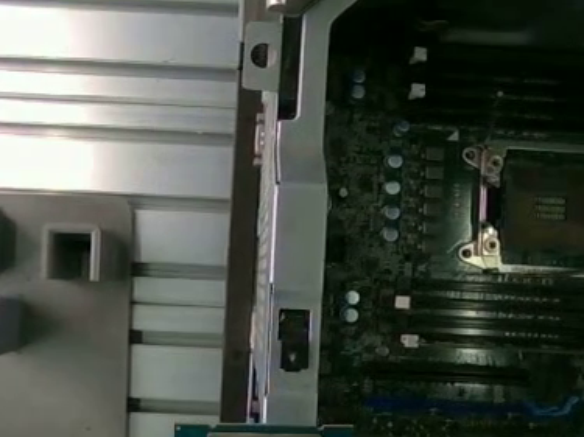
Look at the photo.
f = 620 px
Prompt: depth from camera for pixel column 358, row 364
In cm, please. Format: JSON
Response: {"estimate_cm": 34.4}

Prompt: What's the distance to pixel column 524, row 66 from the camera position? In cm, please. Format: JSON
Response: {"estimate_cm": 36.7}

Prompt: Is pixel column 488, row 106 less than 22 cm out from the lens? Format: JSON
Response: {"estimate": false}

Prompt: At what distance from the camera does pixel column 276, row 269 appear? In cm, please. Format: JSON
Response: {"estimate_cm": 19.5}

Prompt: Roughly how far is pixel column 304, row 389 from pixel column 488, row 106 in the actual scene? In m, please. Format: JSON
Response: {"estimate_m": 0.233}

